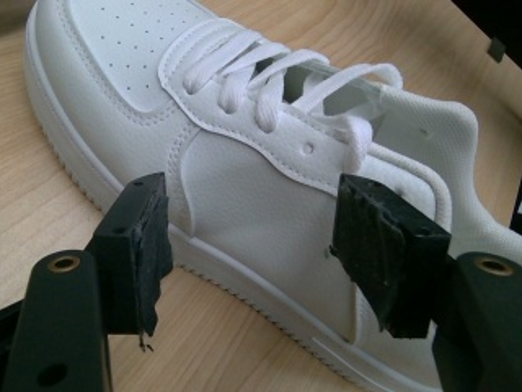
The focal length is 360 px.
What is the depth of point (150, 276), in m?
0.083
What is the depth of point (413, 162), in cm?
10.0
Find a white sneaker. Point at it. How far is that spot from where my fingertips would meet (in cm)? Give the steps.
Where the fingertips would meet: at (248, 202), depth ≈ 11.2 cm
White sneaker: at (162, 95), depth ≈ 13.8 cm
Ahead = object depth - fingertip depth = 13.8 - 11.2 = 2.6 cm
Right of the fingertips ≈ -3.1 cm
Down from the fingertips ≈ -4.1 cm
Straight-line distance = √(ahead² + right² + down²) = √(2.6² + (-3.1)² + (-4.1)²) = 5.8 cm
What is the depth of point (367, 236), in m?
0.086
